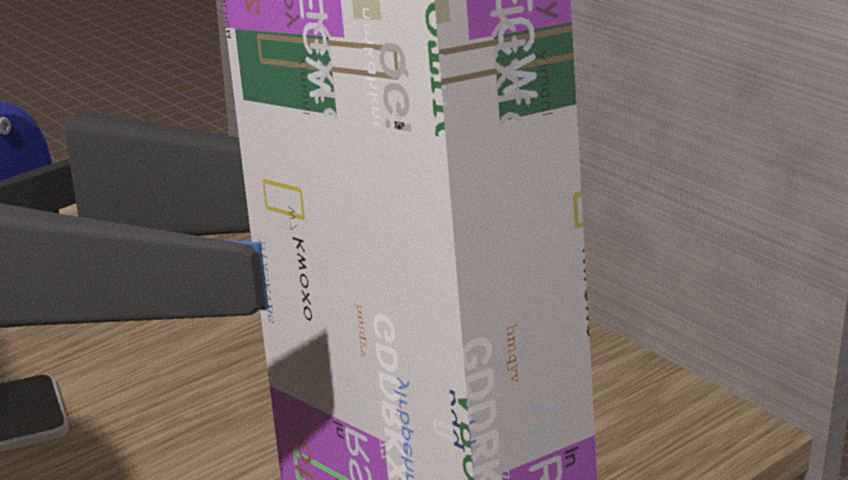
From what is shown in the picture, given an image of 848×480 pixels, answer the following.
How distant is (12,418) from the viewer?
87.6cm

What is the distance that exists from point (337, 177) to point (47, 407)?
633mm

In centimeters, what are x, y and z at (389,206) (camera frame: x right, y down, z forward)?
(-0.7, -0.7, 29.3)

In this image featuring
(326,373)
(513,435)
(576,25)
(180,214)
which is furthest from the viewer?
(576,25)

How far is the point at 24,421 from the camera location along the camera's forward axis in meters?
0.873

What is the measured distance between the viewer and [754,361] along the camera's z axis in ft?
2.866

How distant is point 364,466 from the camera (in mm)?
327

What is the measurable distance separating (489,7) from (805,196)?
568 mm

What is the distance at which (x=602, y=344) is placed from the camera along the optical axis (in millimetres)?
954

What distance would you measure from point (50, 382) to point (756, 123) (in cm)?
48.5

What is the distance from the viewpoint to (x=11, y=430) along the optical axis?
0.865 metres

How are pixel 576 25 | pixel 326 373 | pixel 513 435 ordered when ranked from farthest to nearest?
pixel 576 25 > pixel 326 373 > pixel 513 435

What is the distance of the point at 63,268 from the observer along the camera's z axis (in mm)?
314

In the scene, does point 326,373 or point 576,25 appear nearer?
point 326,373

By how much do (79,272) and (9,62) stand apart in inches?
120.75

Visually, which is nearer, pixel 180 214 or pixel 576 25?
pixel 180 214

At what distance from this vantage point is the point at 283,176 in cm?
32.7

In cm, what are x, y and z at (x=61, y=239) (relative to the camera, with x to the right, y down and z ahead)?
(-8.2, 0.0, 31.2)

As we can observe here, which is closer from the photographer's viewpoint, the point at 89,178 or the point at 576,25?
the point at 89,178

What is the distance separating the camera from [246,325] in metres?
0.987

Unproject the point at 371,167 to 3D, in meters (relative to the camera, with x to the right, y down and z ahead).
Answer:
(-0.011, -0.016, 0.295)

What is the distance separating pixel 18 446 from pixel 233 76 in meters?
0.587

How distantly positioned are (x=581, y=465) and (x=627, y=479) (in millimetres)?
527
